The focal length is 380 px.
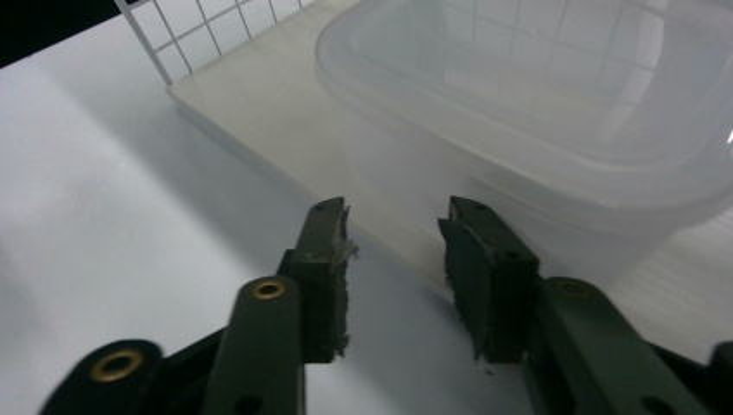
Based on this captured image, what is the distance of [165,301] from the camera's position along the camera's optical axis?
0.17 meters

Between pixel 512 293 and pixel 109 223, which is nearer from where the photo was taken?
pixel 512 293

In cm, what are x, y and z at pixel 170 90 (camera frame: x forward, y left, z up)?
(23.6, 12.4, 7.4)

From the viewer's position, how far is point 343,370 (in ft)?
0.46

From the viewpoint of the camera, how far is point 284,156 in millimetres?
188

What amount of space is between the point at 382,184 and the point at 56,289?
16.0 centimetres

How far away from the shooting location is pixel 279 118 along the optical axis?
0.21m

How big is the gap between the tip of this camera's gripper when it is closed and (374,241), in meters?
0.04

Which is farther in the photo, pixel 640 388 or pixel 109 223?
pixel 109 223

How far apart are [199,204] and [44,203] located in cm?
9.4

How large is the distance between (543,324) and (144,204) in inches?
7.97

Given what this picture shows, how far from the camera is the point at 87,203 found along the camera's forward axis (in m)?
0.20

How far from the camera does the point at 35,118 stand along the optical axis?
0.844 ft

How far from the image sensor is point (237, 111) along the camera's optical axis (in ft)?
0.70

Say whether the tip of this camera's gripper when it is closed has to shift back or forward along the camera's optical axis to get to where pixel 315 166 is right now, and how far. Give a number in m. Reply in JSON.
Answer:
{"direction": "forward", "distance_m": 0.069}

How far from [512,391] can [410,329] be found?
0.134 ft

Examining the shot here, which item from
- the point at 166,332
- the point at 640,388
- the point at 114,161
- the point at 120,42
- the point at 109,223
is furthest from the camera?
the point at 120,42

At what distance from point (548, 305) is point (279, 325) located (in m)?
0.05

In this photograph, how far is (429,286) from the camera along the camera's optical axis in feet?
0.49

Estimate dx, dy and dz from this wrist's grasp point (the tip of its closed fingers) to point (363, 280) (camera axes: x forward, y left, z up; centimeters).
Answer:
(4.9, 1.0, -2.5)

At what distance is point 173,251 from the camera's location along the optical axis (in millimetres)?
181

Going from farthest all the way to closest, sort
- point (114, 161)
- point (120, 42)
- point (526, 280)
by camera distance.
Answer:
point (120, 42) > point (114, 161) > point (526, 280)

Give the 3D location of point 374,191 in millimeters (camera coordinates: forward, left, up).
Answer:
(168, -4, 7)

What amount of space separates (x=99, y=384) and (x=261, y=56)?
0.777 ft

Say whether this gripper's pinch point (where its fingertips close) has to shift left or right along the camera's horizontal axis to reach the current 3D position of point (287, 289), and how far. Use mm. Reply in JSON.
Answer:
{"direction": "left", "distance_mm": 23}

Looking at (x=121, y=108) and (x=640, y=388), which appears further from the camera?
(x=121, y=108)

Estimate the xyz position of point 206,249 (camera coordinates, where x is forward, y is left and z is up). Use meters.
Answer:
(0.179, 0.076, -0.020)
